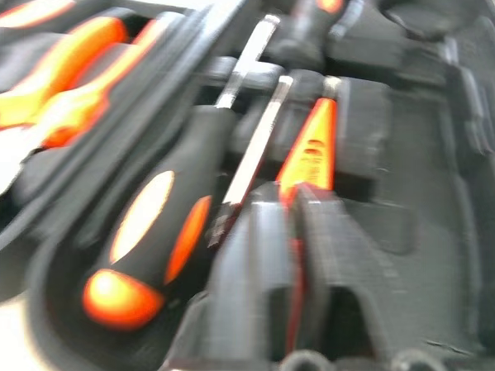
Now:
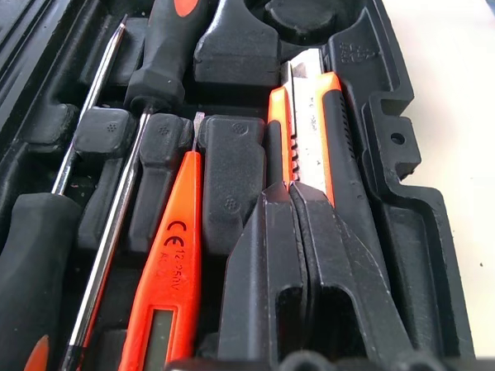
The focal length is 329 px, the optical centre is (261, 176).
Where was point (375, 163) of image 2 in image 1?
[493, 121]
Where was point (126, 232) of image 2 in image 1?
[272, 144]
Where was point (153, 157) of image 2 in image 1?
[297, 97]
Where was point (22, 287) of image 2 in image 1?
[199, 159]
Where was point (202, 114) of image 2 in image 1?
[336, 78]
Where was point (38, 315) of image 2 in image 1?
[207, 180]
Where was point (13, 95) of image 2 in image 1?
[201, 43]
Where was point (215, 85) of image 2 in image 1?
[345, 62]
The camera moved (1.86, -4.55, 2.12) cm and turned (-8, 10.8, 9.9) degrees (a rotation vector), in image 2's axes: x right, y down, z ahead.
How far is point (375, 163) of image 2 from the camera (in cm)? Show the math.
Match in image 1: (493, 121)
Lens distortion: small
Corrected for the turn = (493, 121) rotated by (8, -10.8, -9.9) degrees = (402, 49)
Shift in y = 49 - 163 = -114 px
Pixels from centre = 49 - 176 = -127 px
Depth = (focal length * move down - pixels from centre * move ahead) / shift = (329 * (-4.55) - (-127) * 2.12) / (-114) = (-1496.95 - (-269.24)) / (-114) = -1227.71 / (-114) = 10.8 cm
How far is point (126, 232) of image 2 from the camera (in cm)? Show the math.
Match in image 1: (272, 144)
Lens distortion: small
Corrected for the turn = (272, 144) rotated by (8, -10.8, -9.9) degrees = (199, 100)
Shift in y = 100 - 232 = -132 px
Pixels from centre = 100 - 176 = -76 px
Depth = (focal length * move down - pixels from centre * move ahead) / shift = (329 * (-4.55) - (-76) * 2.12) / (-132) = (-1496.95 - (-161.12)) / (-132) = -1335.83 / (-132) = 10.1 cm
